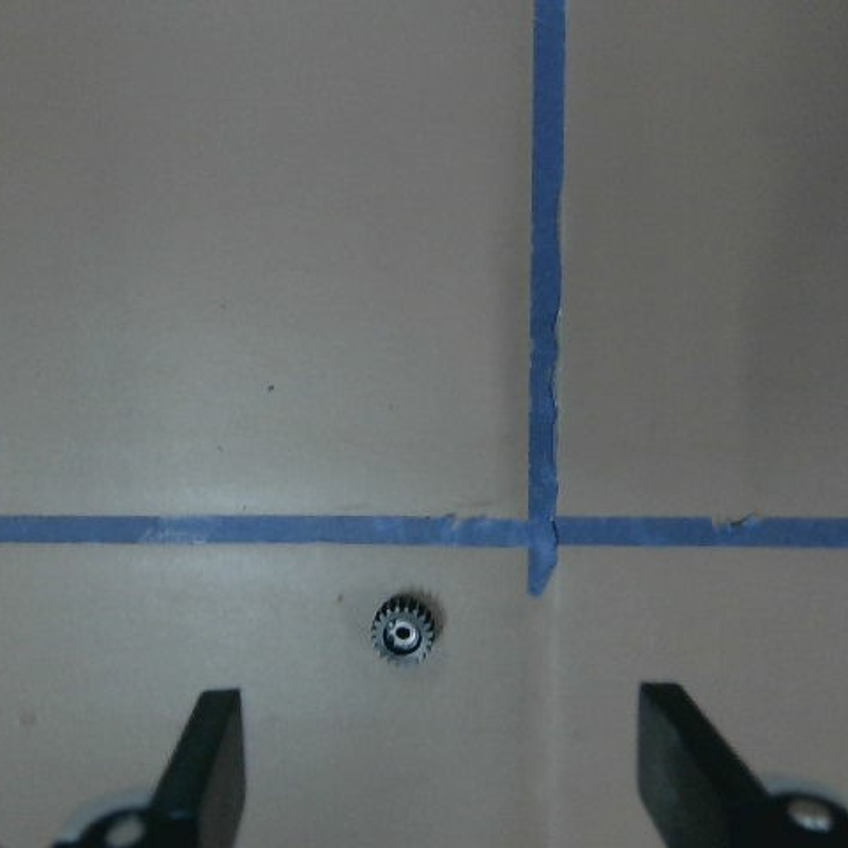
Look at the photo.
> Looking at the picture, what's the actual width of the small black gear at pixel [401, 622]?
I'd estimate 2.2 centimetres.
